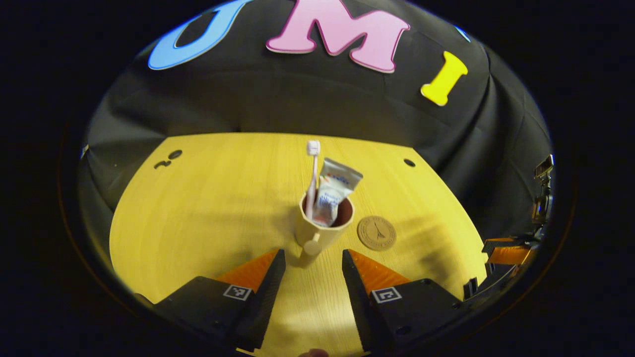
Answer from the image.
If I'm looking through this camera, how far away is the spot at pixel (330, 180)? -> The camera depth at the spot at pixel (330, 180) is 19.2cm.
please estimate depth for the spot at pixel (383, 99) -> The distance from the camera to the spot at pixel (383, 99) is 39.1cm.
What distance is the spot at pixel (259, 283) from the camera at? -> Along the camera's viewing axis, the spot at pixel (259, 283) is 8.1cm out.
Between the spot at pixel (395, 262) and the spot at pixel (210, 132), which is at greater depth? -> Of the spot at pixel (395, 262) and the spot at pixel (210, 132), the camera is farther from the spot at pixel (210, 132).
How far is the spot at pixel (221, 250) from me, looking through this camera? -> From the lens, the spot at pixel (221, 250) is about 21.5cm away.
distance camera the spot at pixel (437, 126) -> Measured from the camera, the spot at pixel (437, 126) is 49.1cm away.
